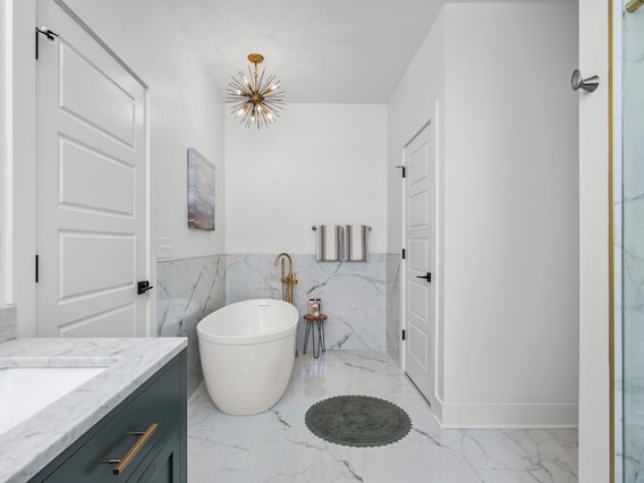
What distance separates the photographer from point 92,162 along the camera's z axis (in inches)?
57.4

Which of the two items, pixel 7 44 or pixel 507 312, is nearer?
pixel 7 44

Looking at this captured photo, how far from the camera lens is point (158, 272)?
203 cm

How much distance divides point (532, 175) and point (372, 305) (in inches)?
79.9

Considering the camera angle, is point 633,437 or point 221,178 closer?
point 633,437

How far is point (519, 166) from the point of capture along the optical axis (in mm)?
2205

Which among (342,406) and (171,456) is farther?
(342,406)

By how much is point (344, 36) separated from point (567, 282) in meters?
2.23

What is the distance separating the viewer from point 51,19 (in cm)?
123

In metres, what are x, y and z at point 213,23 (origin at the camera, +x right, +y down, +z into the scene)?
(-0.74, -1.48, 2.34)

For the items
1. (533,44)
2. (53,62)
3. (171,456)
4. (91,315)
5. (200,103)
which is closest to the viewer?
(171,456)

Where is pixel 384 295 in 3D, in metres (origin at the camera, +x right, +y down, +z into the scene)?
(0.66, 0.57, 3.75)

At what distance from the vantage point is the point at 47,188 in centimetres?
120

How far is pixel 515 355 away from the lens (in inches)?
87.5

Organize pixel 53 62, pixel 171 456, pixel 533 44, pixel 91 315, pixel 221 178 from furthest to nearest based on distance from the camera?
pixel 221 178, pixel 533 44, pixel 91 315, pixel 53 62, pixel 171 456

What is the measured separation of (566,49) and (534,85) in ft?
0.95

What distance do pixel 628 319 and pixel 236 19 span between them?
2.58m

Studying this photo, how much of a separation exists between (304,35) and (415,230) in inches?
66.1

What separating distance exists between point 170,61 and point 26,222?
1605mm

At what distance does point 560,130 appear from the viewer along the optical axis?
221cm

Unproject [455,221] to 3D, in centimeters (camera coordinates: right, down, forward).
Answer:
(82, -12, 220)

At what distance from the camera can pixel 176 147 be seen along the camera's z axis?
7.69 feet

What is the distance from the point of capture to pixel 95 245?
4.87 ft
